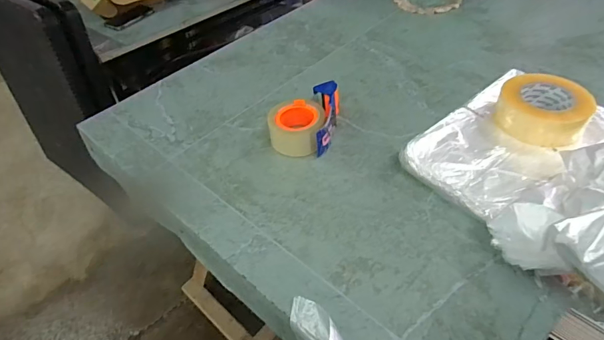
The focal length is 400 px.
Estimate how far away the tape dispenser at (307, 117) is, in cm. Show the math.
Opposite edges: (320, 83), (320, 156)
Actual size: about 12.9 cm
Size in pixels = 156 - 83 = 73 px
Distance = focal length * actual size / size in pixels = 400 * 12.9 / 73 = 70.7 cm
